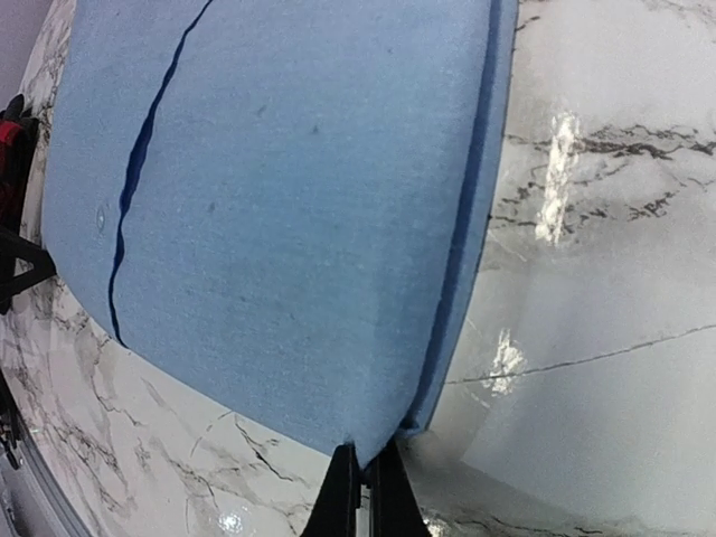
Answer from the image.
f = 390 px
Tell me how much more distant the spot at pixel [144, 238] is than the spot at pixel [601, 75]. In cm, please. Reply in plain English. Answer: The depth gap between the spot at pixel [601, 75] and the farther spot at pixel [144, 238] is 7.2 centimeters.
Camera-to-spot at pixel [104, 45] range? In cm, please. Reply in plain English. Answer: The picture puts the spot at pixel [104, 45] at a depth of 17.4 centimeters.
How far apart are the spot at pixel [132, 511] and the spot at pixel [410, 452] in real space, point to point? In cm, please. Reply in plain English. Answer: The spot at pixel [410, 452] lies at a distance from the spot at pixel [132, 511] of about 18.4 centimeters.
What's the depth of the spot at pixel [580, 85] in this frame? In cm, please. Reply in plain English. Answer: The depth of the spot at pixel [580, 85] is 7.7 centimeters.
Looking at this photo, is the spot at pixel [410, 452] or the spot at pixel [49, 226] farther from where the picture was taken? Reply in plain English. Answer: In terms of distance to the camera, between the spot at pixel [410, 452] and the spot at pixel [49, 226] the larger belongs to the spot at pixel [49, 226].
